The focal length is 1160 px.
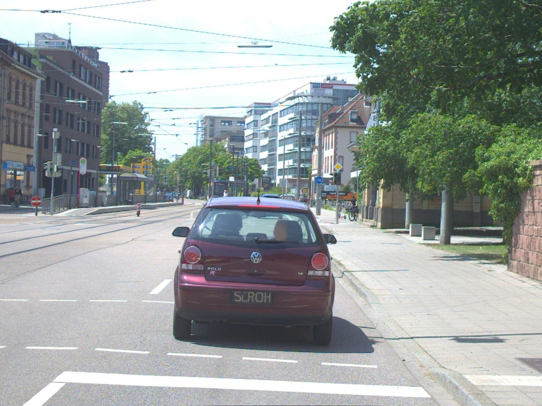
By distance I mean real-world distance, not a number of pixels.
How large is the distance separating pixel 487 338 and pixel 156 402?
17.7 feet

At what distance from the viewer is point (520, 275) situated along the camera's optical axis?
20731 mm

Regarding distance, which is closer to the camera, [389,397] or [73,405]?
[73,405]

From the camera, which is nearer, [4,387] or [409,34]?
[4,387]

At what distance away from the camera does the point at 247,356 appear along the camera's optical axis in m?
10.8

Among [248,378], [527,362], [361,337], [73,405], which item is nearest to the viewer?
[73,405]

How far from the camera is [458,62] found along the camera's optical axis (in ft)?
91.8

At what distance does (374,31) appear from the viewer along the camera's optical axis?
26356 millimetres

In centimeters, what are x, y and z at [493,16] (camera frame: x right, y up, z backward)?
(427, 355, -2220)

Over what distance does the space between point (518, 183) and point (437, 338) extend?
833cm

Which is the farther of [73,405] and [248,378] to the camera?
[248,378]

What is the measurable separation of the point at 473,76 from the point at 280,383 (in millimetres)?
19146

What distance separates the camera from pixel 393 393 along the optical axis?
9117mm

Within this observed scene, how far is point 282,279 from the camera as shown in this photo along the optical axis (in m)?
11.0

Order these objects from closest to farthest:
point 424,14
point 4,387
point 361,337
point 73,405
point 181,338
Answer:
point 73,405
point 4,387
point 181,338
point 361,337
point 424,14

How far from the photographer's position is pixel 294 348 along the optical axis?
11.4 metres

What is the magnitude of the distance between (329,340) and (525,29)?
15.5 metres

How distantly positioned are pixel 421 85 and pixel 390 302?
11.9 meters

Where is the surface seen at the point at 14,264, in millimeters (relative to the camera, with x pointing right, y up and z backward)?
(-5158, -1230, -23400)

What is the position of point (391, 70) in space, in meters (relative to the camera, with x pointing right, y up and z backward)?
(2.88, 3.17, -27.85)

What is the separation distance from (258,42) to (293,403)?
1938 inches

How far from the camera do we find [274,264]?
11.0 m

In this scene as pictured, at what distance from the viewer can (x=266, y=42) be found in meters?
56.7
